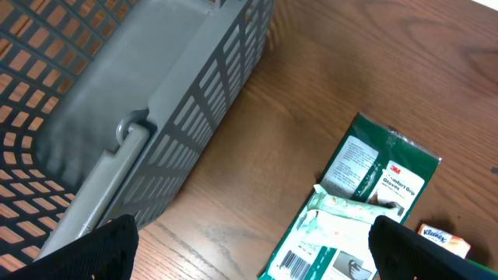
1. Compared with panning right, does panning the camera left carry less or more chance of the grey basket at <121, 84> blocking the middle of the view?
more
2. Which way does the grey basket at <121, 84> travel if it's shoved inward, toward the photo's middle, left or right?
right
